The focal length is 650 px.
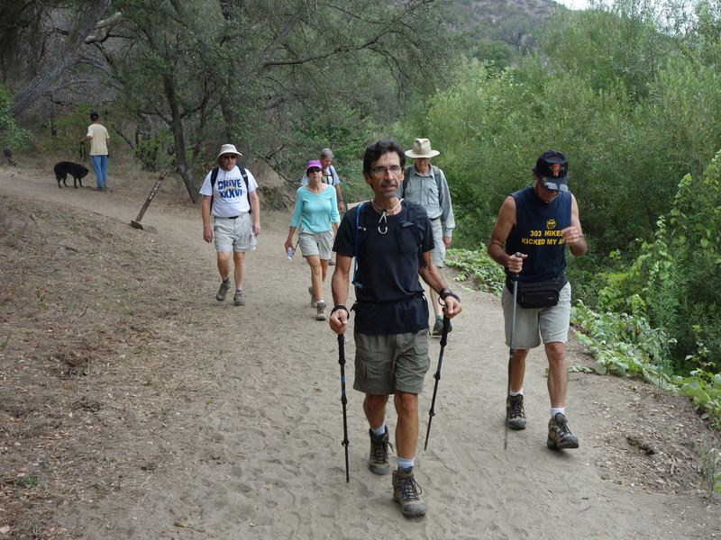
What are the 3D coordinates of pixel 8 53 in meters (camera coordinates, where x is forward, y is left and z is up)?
(12.66, 6.87, 4.23)

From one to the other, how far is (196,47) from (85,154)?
811 cm

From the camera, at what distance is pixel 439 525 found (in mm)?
3867

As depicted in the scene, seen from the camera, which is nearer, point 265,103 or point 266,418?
point 266,418

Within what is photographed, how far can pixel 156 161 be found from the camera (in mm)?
20469

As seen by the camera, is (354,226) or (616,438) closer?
(354,226)

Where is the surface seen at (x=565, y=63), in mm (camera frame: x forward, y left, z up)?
(18938, -5992, 6044)

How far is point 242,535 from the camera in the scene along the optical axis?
12.1 ft

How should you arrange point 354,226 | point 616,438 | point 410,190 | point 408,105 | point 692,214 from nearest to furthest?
point 354,226, point 616,438, point 410,190, point 692,214, point 408,105

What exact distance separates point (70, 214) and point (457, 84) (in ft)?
37.3

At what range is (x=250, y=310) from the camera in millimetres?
8891

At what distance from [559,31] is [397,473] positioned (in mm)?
18805

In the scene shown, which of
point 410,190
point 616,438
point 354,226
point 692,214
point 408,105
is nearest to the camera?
point 354,226

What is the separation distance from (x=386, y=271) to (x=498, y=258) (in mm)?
1238

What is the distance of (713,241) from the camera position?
32.8 feet

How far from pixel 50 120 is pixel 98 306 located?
51.6 ft

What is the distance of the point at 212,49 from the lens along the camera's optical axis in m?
14.6

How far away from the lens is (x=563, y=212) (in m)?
4.61

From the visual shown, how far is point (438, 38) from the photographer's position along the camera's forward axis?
16797 millimetres

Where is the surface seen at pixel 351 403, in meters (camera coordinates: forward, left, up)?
(5.79, 0.08, -1.19)

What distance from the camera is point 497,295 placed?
36.6ft

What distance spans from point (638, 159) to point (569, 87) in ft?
10.9

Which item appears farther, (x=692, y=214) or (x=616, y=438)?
(x=692, y=214)
